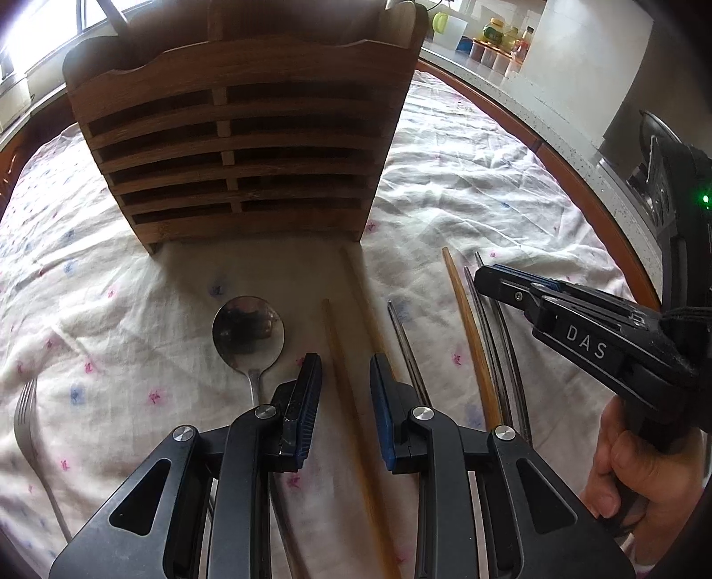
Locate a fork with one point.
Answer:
[26, 427]

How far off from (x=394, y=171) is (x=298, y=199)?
0.368 ft

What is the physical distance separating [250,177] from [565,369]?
0.233 metres

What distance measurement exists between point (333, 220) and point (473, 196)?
0.470 ft

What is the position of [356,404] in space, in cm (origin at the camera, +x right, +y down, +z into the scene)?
(0.7, 5.2, 12.0)

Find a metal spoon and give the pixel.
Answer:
(248, 332)

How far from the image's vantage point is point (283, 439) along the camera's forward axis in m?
0.068

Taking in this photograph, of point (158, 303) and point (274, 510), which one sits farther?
point (158, 303)

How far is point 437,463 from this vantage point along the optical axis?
5.4 cm

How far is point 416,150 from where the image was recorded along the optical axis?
23.7 cm

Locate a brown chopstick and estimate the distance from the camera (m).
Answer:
[472, 337], 0.145 m

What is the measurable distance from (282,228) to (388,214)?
0.249 feet

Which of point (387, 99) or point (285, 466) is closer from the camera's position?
point (285, 466)

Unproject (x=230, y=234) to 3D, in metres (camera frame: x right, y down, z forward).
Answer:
(-0.068, -0.035, 0.154)

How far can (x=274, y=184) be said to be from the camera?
124mm

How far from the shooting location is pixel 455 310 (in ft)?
0.503

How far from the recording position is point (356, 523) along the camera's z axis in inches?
3.57

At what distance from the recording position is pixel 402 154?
0.751 ft

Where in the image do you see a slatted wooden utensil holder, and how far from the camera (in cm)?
(232,147), 9.9 cm

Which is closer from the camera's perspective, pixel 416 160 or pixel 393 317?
pixel 393 317

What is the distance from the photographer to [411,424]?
0.072 meters
